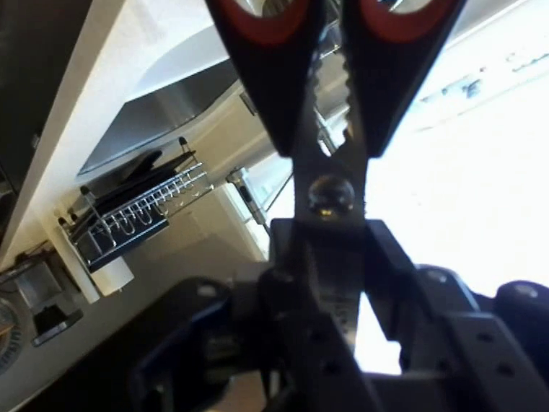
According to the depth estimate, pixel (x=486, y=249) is 116.8 centimeters from the camera.
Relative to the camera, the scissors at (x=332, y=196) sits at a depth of 15.3 centimeters.
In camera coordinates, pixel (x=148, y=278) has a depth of 241.8 centimeters.
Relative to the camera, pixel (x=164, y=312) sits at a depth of 10.9 centimeters.
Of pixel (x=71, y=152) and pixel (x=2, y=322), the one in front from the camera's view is pixel (x=71, y=152).
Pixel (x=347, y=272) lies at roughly 15.4 centimeters from the camera.
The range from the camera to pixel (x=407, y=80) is 13.7 centimeters.
